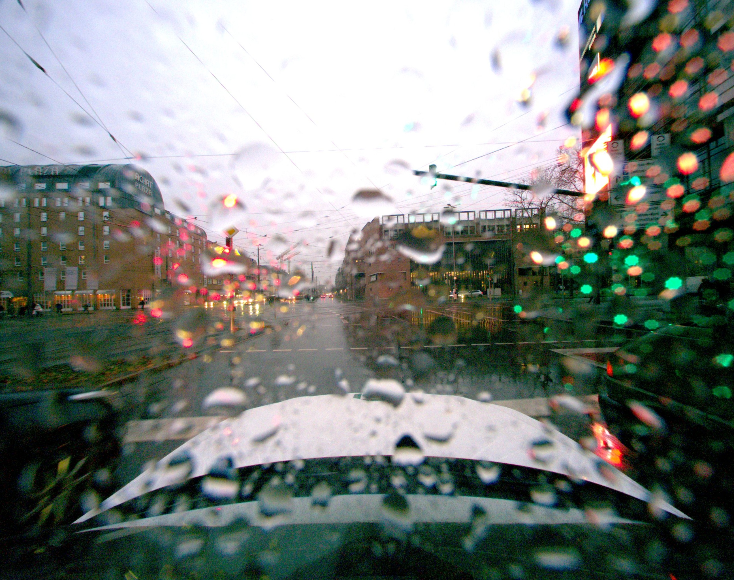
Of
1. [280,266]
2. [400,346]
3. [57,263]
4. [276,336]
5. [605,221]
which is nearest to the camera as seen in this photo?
[400,346]

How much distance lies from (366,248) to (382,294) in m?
19.0

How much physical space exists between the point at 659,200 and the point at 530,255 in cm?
5821

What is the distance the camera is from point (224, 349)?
7522 millimetres

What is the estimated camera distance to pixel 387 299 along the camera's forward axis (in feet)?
218

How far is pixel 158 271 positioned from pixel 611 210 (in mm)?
72536

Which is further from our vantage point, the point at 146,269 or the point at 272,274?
the point at 146,269

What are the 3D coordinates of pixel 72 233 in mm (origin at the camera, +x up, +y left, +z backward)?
(10176, 56680, -51997)

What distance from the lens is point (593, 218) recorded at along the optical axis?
40.3ft

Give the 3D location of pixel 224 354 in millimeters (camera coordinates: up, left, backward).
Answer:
(-1673, 3756, -6987)

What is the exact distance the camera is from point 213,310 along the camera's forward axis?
32.8ft

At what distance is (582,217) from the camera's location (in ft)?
41.0

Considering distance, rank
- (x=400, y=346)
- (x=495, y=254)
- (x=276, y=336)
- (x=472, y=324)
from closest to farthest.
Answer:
(x=400, y=346) < (x=276, y=336) < (x=472, y=324) < (x=495, y=254)

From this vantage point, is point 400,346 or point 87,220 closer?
point 400,346

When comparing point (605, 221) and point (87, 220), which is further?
point (87, 220)

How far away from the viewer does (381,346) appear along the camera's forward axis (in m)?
7.76

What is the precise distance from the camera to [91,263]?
2053 inches

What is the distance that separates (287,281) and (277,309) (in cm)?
440

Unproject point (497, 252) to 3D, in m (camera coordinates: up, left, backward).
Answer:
(5.86, -20.67, -45.10)

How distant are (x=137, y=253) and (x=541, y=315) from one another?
6763 centimetres

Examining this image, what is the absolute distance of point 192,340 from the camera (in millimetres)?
10054

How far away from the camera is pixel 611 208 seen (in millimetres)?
11694

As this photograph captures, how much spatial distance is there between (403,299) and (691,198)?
56121 millimetres
